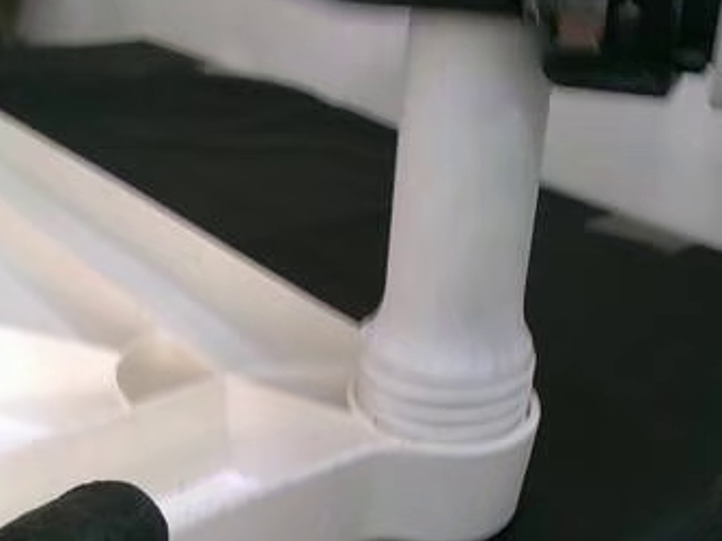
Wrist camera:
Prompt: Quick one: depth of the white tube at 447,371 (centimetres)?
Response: around 24.8 centimetres

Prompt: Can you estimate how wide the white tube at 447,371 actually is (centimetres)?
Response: around 3.7 centimetres

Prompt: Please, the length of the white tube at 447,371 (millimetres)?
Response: around 107 millimetres

